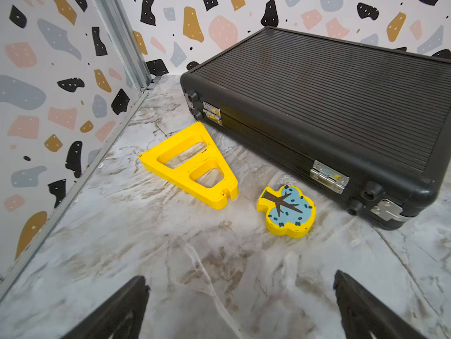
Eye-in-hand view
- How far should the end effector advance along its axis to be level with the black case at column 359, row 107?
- 5.5in forward.
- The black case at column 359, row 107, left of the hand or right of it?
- Confirmed: right.
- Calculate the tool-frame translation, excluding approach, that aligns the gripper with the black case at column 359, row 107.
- It's 4.8in right and 2.3in up in the gripper's frame.
